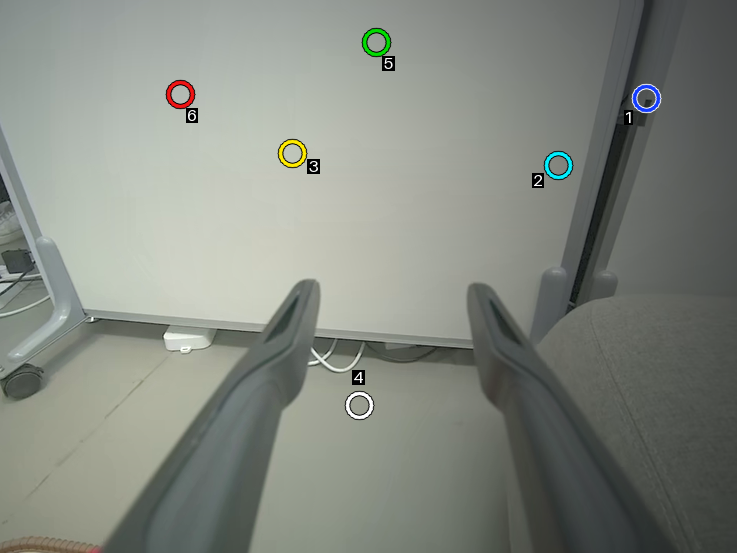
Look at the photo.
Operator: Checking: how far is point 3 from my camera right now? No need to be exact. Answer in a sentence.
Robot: In this image, the depth of point 3 is roughly 60 cm.
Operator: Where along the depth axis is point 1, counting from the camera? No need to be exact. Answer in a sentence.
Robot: The distance between the camera and point 1 comes out to 48 cm.
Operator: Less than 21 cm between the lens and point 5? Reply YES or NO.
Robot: NO
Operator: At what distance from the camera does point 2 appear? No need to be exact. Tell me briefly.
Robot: The distance between the lens and point 2 is 54 cm.
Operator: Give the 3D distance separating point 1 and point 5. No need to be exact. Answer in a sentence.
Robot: Measured in 3D, the distance from point 1 to point 5 is 38 cm.
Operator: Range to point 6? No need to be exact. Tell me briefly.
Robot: The distance between the lens and point 6 is 59 cm.
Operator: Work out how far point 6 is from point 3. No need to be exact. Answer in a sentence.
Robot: The real-world distance between point 6 and point 3 is approximately 19 cm.
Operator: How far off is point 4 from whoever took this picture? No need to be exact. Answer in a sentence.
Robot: Seen from the camera, point 4 lies at a depth of 69 cm.
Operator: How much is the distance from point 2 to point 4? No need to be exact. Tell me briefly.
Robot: distance from point 2 to point 4 is roughly 53 cm
